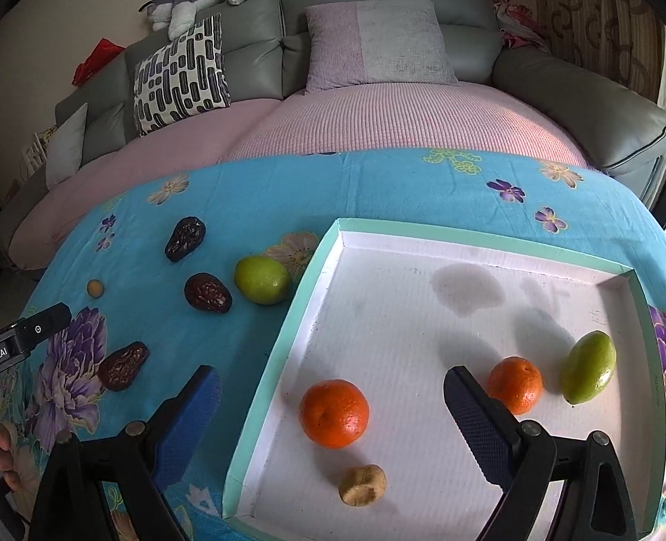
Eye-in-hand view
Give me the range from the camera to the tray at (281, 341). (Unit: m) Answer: about 0.171 m
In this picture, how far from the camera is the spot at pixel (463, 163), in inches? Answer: about 12.9 in
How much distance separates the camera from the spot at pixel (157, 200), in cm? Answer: about 39.6 cm
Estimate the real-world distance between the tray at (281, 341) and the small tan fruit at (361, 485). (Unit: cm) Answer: about 9.8 cm
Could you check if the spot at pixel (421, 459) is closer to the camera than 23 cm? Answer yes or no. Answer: yes
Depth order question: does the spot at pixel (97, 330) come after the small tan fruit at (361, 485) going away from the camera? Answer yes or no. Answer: yes
